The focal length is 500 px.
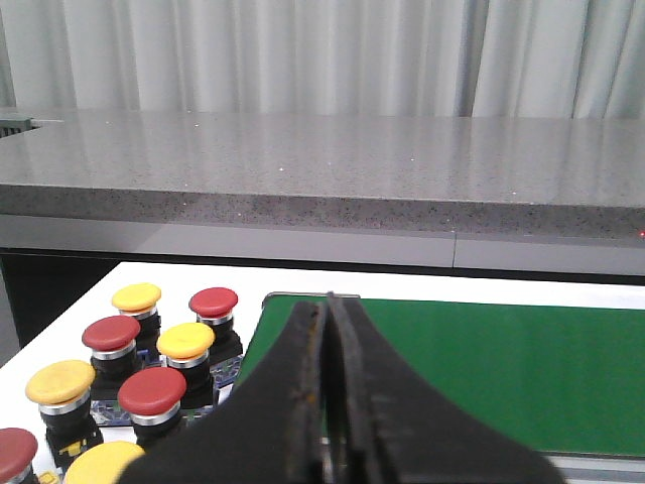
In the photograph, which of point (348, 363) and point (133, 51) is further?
point (133, 51)

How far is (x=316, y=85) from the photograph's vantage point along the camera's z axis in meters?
1.11

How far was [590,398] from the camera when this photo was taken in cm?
29.8

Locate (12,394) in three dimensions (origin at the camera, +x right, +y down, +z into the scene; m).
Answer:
(-0.248, 0.138, 0.400)

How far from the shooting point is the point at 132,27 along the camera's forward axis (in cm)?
109.9

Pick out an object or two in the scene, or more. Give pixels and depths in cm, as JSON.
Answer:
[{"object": "red button", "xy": [214, 303], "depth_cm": 38.9}, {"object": "green belt", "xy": [503, 363], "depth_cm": 32.9}, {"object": "yellow button", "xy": [184, 342], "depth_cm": 34.1}]

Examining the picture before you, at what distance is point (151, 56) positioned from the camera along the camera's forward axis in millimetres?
1118

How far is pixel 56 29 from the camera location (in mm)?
1138

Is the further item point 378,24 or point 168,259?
point 378,24

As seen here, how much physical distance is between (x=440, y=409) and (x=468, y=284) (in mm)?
529

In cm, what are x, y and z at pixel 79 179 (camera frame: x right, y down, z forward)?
(-31.0, -5.3, 63.5)

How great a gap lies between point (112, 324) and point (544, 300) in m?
0.43

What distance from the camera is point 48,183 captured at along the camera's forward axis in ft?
2.03

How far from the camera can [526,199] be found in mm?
564

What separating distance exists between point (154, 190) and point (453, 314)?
0.39 metres

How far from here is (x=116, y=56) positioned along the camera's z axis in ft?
3.73

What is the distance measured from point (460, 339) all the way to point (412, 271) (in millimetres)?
248
